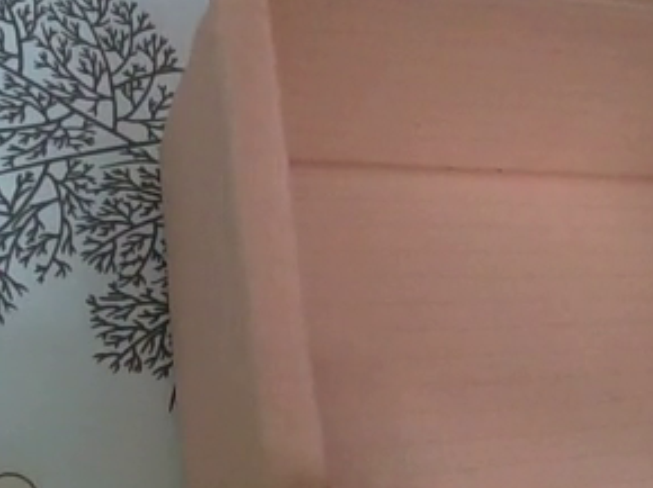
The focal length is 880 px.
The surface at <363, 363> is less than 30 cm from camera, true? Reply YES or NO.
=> YES
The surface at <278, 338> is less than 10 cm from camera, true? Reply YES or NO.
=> YES
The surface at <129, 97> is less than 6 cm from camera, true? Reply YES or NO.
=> NO
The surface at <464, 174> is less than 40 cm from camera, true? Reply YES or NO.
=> YES
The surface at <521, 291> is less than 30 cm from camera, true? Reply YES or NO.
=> YES
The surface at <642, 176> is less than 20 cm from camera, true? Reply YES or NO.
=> YES
